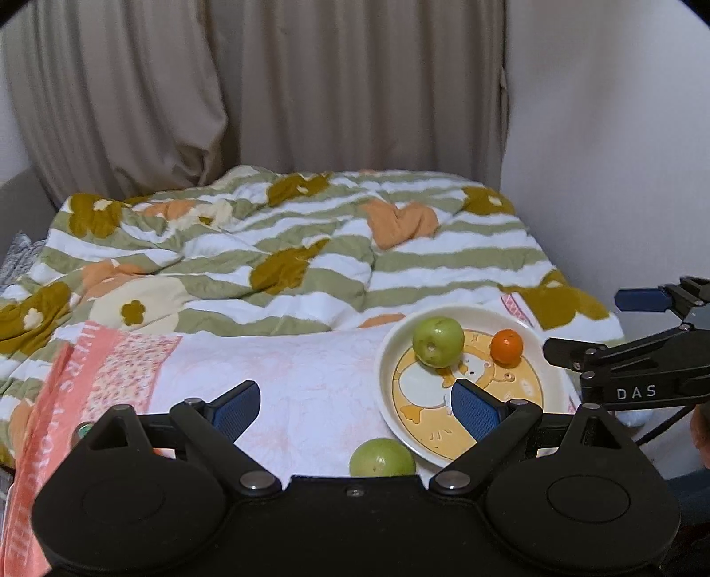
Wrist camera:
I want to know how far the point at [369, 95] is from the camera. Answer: It's about 1094 mm away.
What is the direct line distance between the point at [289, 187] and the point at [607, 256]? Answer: My estimate is 1041 mm.
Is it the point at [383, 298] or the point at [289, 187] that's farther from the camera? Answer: Farther: the point at [289, 187]
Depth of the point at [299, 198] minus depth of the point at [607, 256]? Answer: 352 mm, approximately.
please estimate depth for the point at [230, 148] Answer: Maybe 1178 mm.
